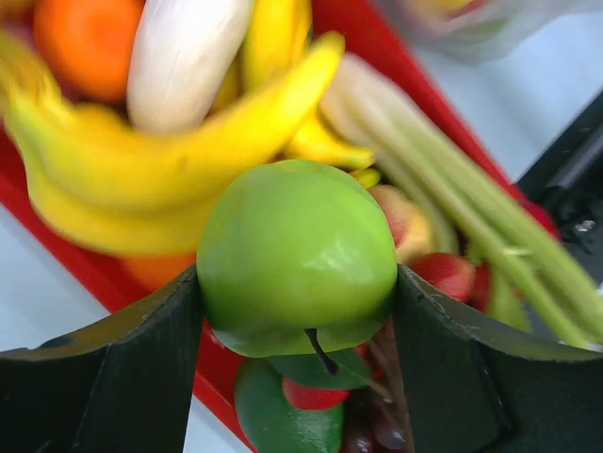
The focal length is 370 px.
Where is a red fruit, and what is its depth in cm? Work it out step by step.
Location: (306, 398)
Edge pixels: (283, 391), (340, 402)
Size in the image = sqrt((340 - 283)^2 + (402 - 391)^2) = 58 px
True size ≈ 3.1 cm
Distance from the camera = focal length * true size / size in the image = 370 * 3.1 / 58 = 19.8 cm
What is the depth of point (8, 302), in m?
0.286
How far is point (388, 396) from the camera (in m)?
0.177
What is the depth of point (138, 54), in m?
0.209
